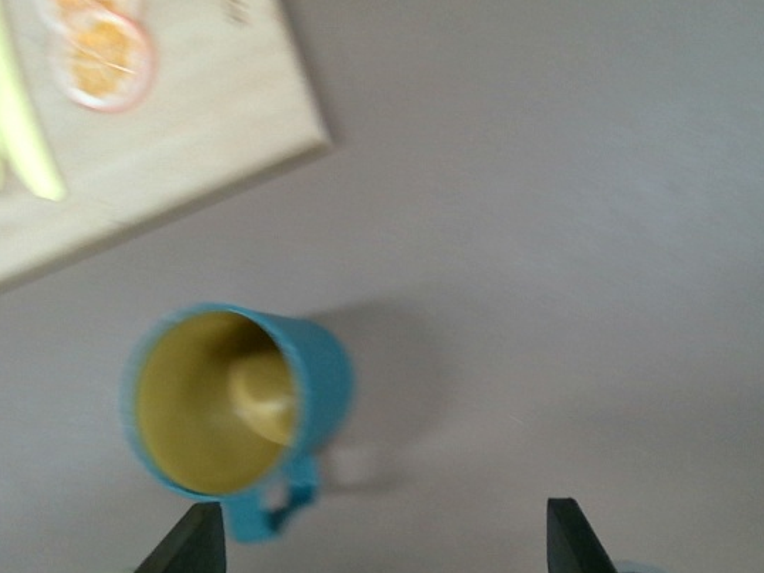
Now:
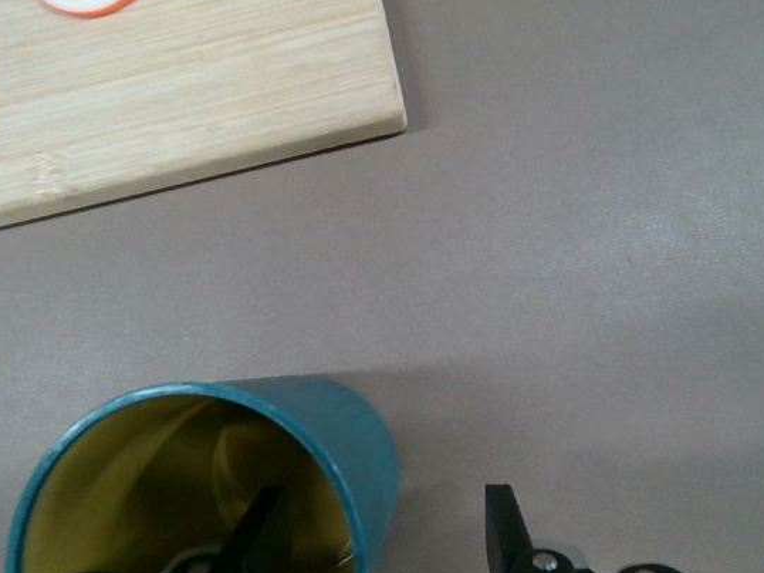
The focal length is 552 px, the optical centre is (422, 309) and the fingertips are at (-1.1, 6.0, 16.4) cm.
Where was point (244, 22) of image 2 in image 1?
[212, 97]
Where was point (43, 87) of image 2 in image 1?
[93, 162]
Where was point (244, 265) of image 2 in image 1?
[237, 256]
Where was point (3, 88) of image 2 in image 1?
[71, 168]
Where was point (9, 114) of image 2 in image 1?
[77, 183]
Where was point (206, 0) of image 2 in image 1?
[188, 88]
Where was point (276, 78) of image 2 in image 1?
[237, 130]
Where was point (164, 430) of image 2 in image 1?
[199, 355]
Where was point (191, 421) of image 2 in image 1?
[215, 352]
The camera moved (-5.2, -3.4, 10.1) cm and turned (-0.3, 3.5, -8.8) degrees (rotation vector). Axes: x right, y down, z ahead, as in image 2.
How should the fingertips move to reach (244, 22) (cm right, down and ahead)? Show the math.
In image 1: (212, 97)
Lens distortion: small
Without the rotation = (212, 97) rotated by (0.3, -3.5, 8.8) degrees = (209, 56)
Disparity in x = 209 − 244 = -35 px
Pixels from centre = 209 − 422 = -213 px
Depth = (focal length × move right − pixels from centre × move ahead) / disparity = (552 × (-5.2) − (-213) × 10.1) / (-35) = (-2870.4 − (-2151.3)) / (-35) = -719.1 / (-35) = 20.5 cm
Right of the camera = (x − centre x) × depth / focal length = (244 − 422) × 20.5 / 552 = -6.6 cm
Down from the camera = (y − centre y) × depth / focal length = (22 − 309) × 20.5 / 552 = -10.7 cm
From the fingertips = (right, down, depth) − fingertips = (-6.6, -10.7, 20.5) − (-1.1, 6.0, 16.4) = (-5.5, -16.7, 4.1) cm
Is that point where the fingertips would close? no
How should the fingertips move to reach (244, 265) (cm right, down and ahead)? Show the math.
In image 1: (237, 256)
Lens distortion: small
Without the rotation = (237, 256) rotated by (0.3, -3.5, 8.8) degrees = (210, 221)
Disparity in y = 221 − 265 = -44 px
Pixels from centre = 221 − 309 = -88 px
Depth = (focal length × move down − pixels from centre × move ahead) / disparity = (552 × (-3.4) − (-88) × 10.1) / (-44) = (-1876.8 − (-888.8)) / (-44) = -988 / (-44) = 22.5 cm
Right of the camera = (x − centre x) × depth / focal length = (244 − 422) × 22.5 / 552 = -7.3 cm
Down from the camera = (y − centre y) × depth / focal length = (265 − 309) × 22.5 / 552 = -1.8 cm
From the fingertips = (right, down, depth) − fingertips = (-7.3, -1.8, 22.5) − (-1.1, 6.0, 16.4) = (-6.2, -7.8, 6.1) cm
Is that point where the fingertips would close? no
